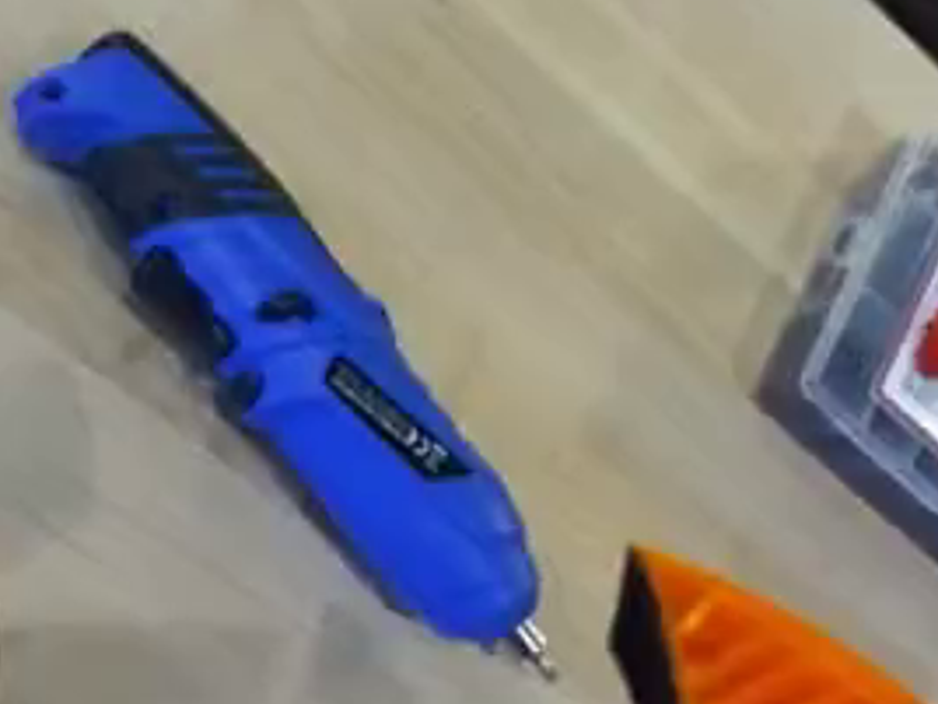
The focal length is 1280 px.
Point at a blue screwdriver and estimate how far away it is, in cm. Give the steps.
Location: (243, 285)
Opposite edges: (64, 66), (551, 663)
Apparent size = √((551 − 64)² + (663 − 66)²) = 770 px
Physical size ≈ 22.7 cm
Depth = focal length × physical size ÷ apparent size = 1280 × 22.7 ÷ 770 = 37.7 cm
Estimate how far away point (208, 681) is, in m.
0.370
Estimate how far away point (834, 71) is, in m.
0.500
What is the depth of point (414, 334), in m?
0.411
